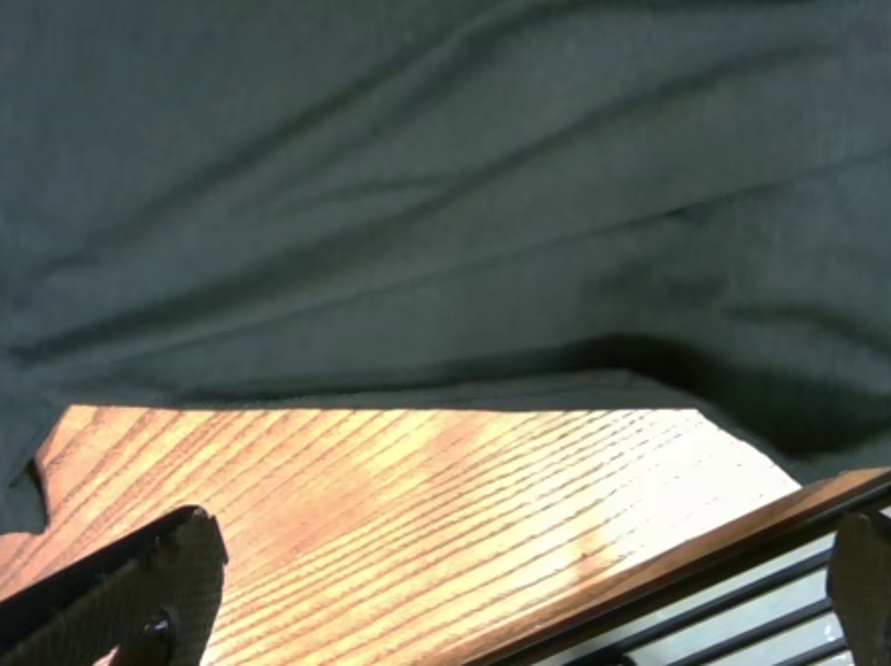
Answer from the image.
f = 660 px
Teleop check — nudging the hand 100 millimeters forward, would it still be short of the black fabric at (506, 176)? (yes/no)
yes
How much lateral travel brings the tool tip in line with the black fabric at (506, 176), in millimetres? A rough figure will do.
9 to the left
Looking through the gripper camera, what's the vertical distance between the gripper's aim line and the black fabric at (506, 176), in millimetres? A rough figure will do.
11 up
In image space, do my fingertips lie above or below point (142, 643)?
above
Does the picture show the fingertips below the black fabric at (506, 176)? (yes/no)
yes
